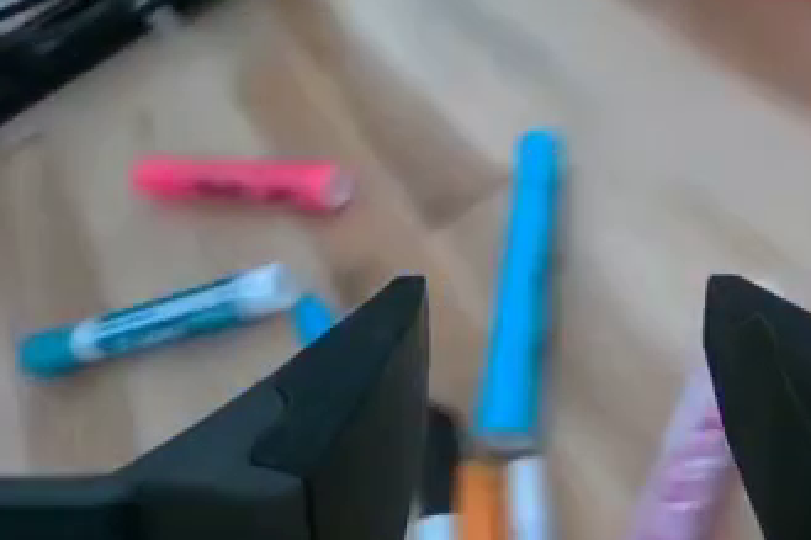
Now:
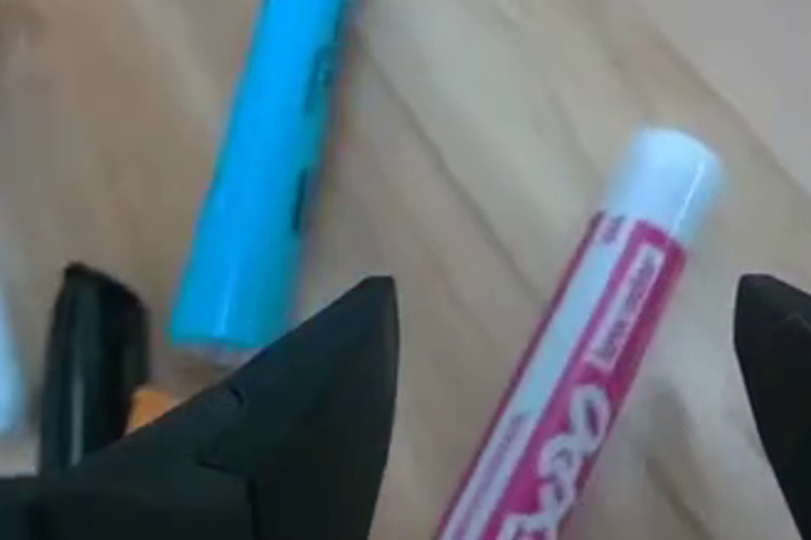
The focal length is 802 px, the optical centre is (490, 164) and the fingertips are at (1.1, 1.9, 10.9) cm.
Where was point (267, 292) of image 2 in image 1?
[523, 393]
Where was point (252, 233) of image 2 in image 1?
[514, 360]
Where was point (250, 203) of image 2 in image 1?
[511, 349]
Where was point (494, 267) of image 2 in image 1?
[654, 377]
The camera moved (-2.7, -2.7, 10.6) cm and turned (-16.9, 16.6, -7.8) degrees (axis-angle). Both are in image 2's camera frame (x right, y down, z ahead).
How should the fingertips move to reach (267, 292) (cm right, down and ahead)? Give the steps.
In image 1: (523, 393)
Lens distortion: small
With the camera's turn undone = (523, 393) rotated by (16.9, -16.6, 7.8) degrees = (273, 139)
Parallax in y = 139 - 292 = -153 px
Pixels from centre = 139 - 164 = -25 px
Depth = (focal length * move down - pixels from centre * move ahead) / parallax = (802 * (-2.7) - (-25) * 10.6) / (-153) = (-2165.4 - (-265)) / (-153) = -1900.4 / (-153) = 12.4 cm
Right of the camera = (x - centre x) * depth / focal length = (267 - 490) * 12.4 / 802 = -3.4 cm
Down from the camera = (y - centre y) * depth / focal length = (292 - 164) * 12.4 / 802 = 2.0 cm
From the fingertips = (right, down, depth) - fingertips = (-3.4, 2.0, 12.4) - (1.1, 1.9, 10.9) = (-4.5, 0.1, 1.5) cm
Between the fingers? maybe
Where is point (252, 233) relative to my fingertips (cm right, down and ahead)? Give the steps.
In image 1: (514, 360)
Lens distortion: small
With the camera's turn undone = (514, 360) rotated by (16.9, -16.6, 7.8) degrees = (267, 107)
Parallax in y = 107 - 233 = -126 px
Pixels from centre = 107 - 164 = -57 px
Depth = (focal length * move down - pixels from centre * move ahead) / parallax = (802 * (-2.7) - (-57) * 10.6) / (-126) = (-2165.4 - (-604.2)) / (-126) = -1561.2 / (-126) = 12.4 cm
Right of the camera = (x - centre x) * depth / focal length = (252 - 490) * 12.4 / 802 = -3.7 cm
Down from the camera = (y - centre y) * depth / focal length = (233 - 164) * 12.4 / 802 = 1.1 cm
From the fingertips = (right, down, depth) - fingertips = (-3.7, 1.1, 12.4) - (1.1, 1.9, 10.9) = (-4.8, -0.8, 1.5) cm
Between the fingers? no
